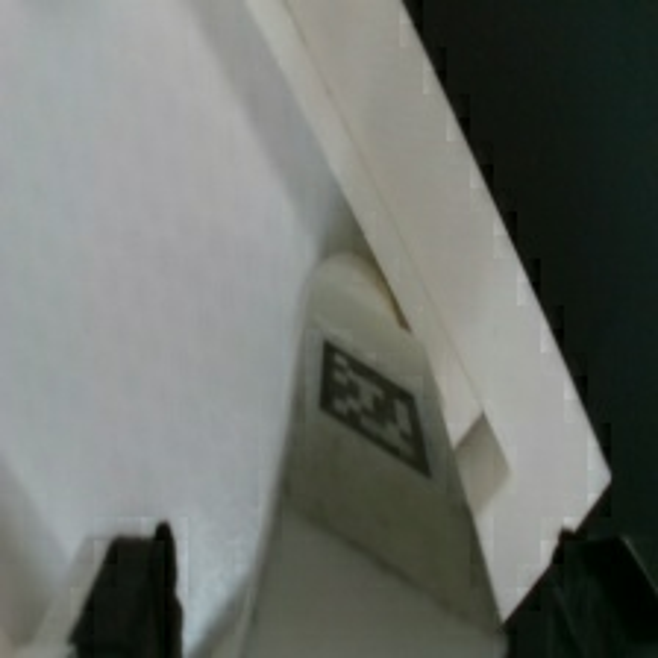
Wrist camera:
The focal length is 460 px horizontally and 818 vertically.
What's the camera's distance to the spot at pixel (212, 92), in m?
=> Approx. 0.138 meters.
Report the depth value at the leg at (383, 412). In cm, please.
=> Approx. 9.1 centimeters.
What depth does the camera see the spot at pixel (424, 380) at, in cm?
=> Approx. 10.7 centimeters.
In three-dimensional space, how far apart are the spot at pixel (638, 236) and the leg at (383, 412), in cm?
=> Approx. 10.2 centimeters.
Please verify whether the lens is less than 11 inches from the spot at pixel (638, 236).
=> Yep.
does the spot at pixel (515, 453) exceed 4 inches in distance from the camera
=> Yep.
